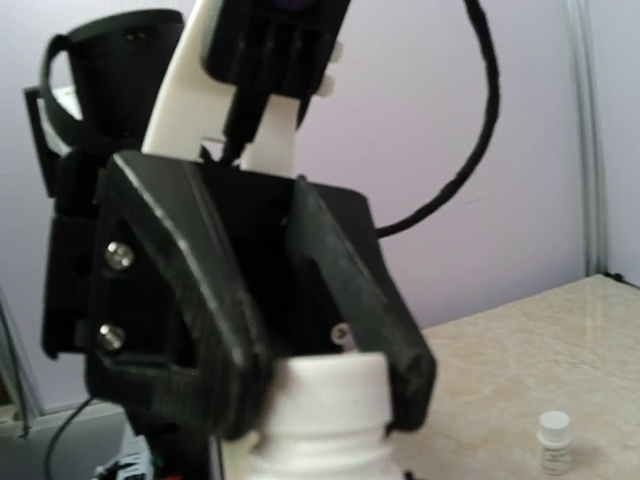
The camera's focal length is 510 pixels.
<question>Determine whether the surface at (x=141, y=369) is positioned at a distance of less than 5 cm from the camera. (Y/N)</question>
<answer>N.</answer>
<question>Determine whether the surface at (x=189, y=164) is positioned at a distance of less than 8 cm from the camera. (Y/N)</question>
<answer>N.</answer>
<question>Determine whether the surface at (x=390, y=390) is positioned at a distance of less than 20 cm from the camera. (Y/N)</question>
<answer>Y.</answer>
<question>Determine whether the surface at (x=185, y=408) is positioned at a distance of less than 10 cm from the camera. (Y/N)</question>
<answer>Y.</answer>
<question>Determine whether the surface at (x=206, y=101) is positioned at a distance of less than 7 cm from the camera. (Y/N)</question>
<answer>N.</answer>
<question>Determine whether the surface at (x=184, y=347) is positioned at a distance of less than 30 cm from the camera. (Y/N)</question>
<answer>Y.</answer>
